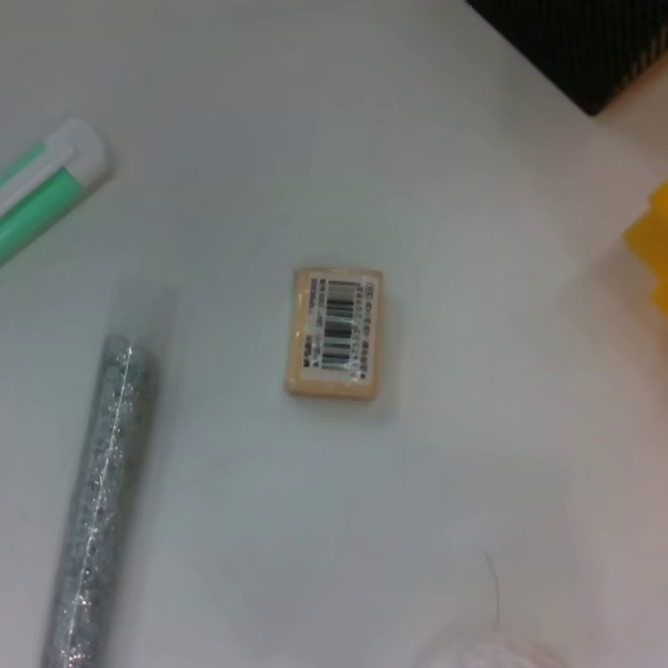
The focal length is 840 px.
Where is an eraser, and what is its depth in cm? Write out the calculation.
Location: (340, 336)
Edge pixels: (331, 397), (339, 269)
Size in the image = √((339 - 331)² + (397 - 269)²) = 128 px
Real size ≈ 3.2 cm
Distance from the camera = focal length × real size / size in the image = 840 × 3.2 / 128 = 21.0 cm
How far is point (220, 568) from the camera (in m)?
0.209
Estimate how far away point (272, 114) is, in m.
0.231
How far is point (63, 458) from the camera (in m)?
0.215
